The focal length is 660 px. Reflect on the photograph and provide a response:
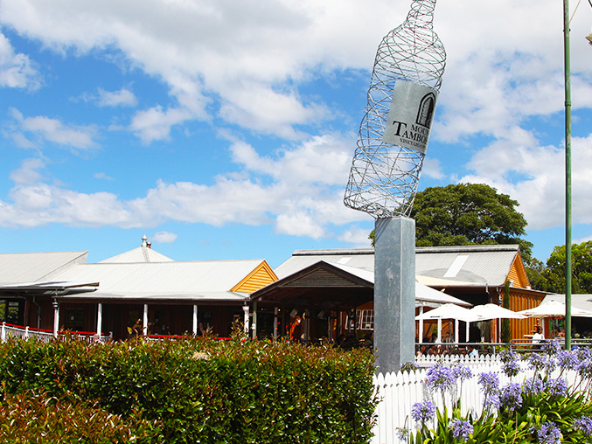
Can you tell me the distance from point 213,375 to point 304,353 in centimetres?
110

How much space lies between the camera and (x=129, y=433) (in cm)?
401

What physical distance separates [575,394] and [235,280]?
734 inches

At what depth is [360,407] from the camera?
591 cm

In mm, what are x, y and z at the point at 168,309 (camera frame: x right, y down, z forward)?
(-5658, 3895, 29537)

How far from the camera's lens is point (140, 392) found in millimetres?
4692

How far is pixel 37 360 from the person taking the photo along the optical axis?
567cm

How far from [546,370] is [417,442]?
3071 mm

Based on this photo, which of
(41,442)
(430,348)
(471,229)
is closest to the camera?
(41,442)

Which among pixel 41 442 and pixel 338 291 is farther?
pixel 338 291

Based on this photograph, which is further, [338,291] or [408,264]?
[338,291]

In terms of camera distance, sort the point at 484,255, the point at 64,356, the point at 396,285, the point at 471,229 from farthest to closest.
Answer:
1. the point at 471,229
2. the point at 484,255
3. the point at 396,285
4. the point at 64,356

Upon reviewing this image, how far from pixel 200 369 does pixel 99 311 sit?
75.6ft

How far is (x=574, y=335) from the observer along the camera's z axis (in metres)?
39.2

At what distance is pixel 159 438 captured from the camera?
4230 mm

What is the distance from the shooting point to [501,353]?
9.28 m

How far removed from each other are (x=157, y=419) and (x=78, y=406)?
68 cm

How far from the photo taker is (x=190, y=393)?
4.49 m

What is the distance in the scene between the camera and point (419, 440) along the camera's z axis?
672cm

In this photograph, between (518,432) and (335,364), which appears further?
(518,432)

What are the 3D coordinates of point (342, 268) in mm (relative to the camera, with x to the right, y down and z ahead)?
(1402, 1413, 20077)

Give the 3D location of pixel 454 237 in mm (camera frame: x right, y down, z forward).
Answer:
(12139, 1173, 50864)

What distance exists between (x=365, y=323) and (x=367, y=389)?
2294cm
